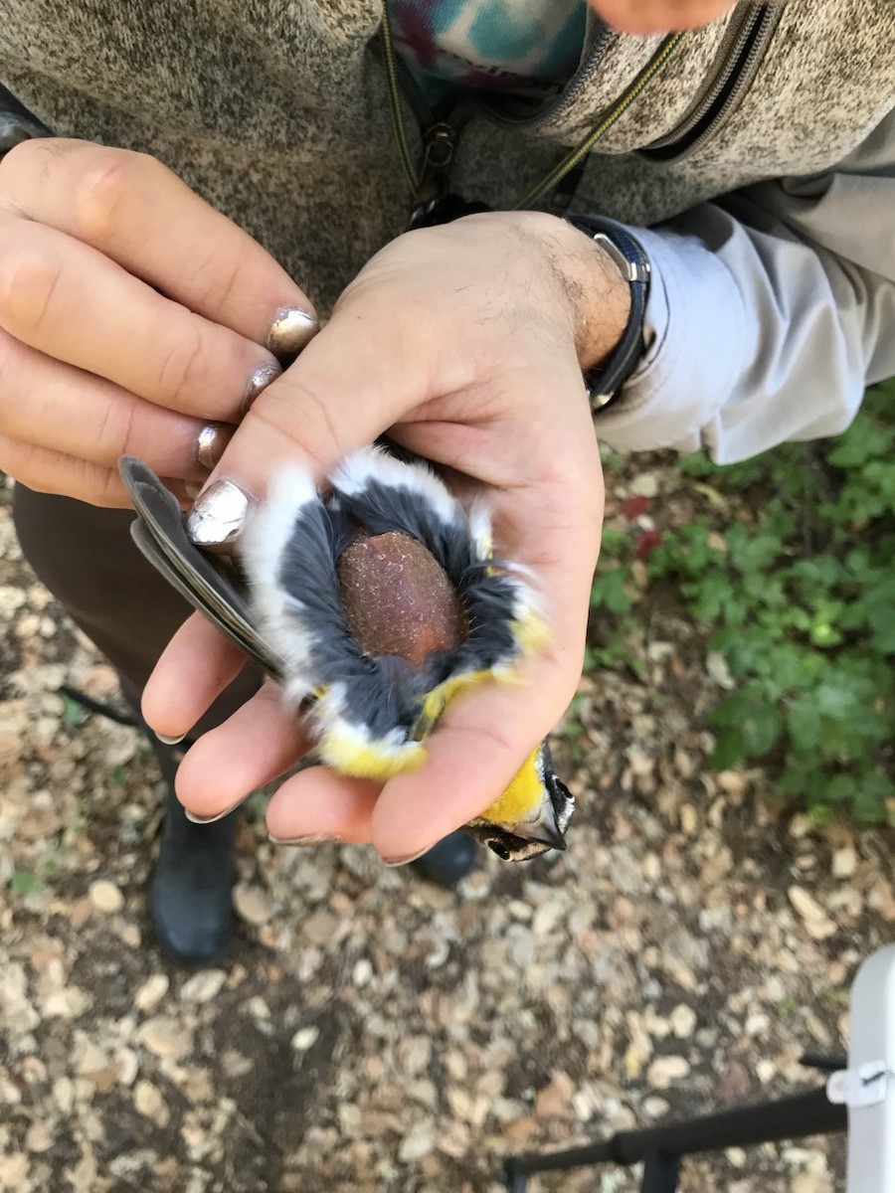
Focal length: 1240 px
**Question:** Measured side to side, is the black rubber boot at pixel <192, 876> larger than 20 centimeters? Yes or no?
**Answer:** no

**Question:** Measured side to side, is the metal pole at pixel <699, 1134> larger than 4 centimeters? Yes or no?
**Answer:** no

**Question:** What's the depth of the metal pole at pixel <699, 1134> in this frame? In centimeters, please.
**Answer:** 109.7 centimeters

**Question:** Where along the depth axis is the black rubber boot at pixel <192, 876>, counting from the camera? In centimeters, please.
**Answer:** 135.4 centimeters

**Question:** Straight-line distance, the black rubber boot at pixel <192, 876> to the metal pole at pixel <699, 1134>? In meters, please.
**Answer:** 0.590 meters

